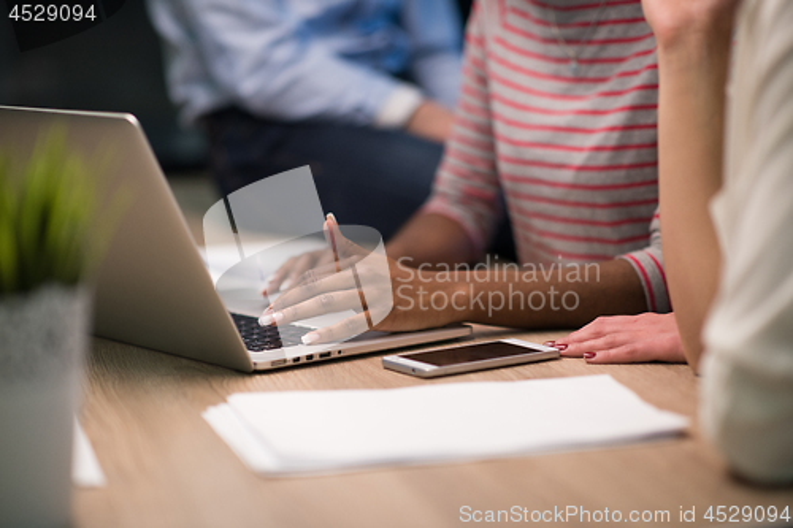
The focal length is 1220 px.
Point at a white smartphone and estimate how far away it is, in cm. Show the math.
Position in the image: (468, 357)
Edge pixels: (383, 365), (555, 349)
Apparent span = √((555 − 383)² + (365 − 349)²) = 173 px
Physical span ≈ 12.6 cm
Depth = focal length × physical span ÷ apparent span = 1220 × 12.6 ÷ 173 = 88.9 cm
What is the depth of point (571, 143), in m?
1.277
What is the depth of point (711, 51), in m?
0.866
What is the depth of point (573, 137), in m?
1.276
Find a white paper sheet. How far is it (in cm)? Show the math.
Position in the image: (432, 424)
Edge pixels: (218, 433), (684, 419)
Apparent span = √((684 − 218)² + (433 − 419)²) = 466 px
Physical span ≈ 28.8 cm
Depth = focal length × physical span ÷ apparent span = 1220 × 28.8 ÷ 466 = 75.4 cm
